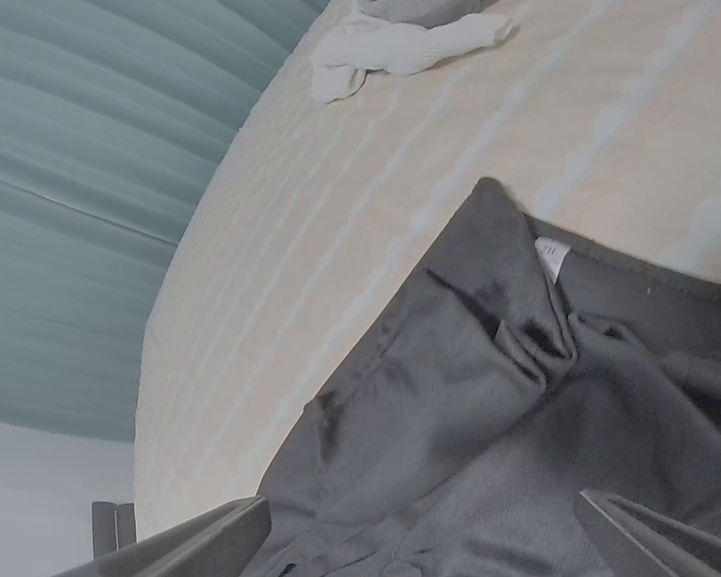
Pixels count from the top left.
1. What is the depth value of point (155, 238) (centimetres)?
148.2
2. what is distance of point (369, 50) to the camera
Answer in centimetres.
33.5
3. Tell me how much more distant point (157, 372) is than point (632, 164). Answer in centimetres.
72.3
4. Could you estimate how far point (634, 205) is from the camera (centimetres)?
12.8
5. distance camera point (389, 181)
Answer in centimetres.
28.5
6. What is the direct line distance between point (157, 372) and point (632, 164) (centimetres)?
105.1
